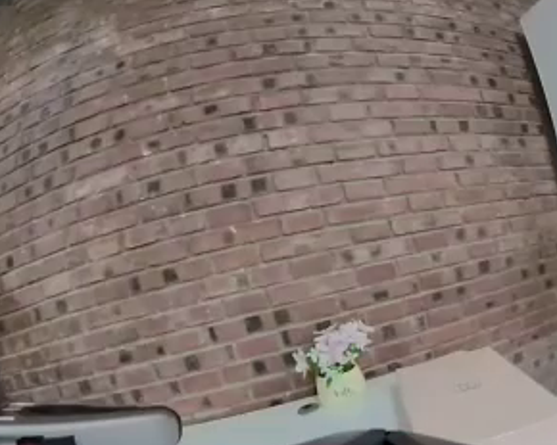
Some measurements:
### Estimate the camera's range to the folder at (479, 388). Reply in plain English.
Estimated at 36.0 cm.

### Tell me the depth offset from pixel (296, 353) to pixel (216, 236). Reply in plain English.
It's 13.4 cm deeper.

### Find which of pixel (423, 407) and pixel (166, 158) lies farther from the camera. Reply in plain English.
Pixel (166, 158), by depth.

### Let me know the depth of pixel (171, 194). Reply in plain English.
81.2 cm.

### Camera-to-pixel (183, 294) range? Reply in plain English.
Around 77.0 cm.

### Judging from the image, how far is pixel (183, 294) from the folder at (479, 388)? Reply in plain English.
Close to 72.1 cm.

